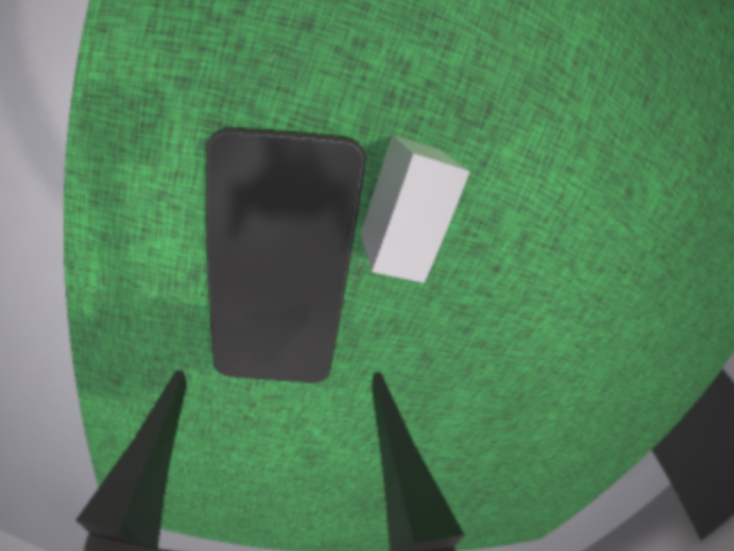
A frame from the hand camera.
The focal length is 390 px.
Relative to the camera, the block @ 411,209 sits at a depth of 14.4cm.
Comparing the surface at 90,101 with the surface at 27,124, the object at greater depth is the surface at 27,124.
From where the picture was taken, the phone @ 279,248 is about 17.4cm away.
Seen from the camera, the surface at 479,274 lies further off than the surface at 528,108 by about 4.4cm.
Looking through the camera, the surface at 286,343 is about 20.3cm away.
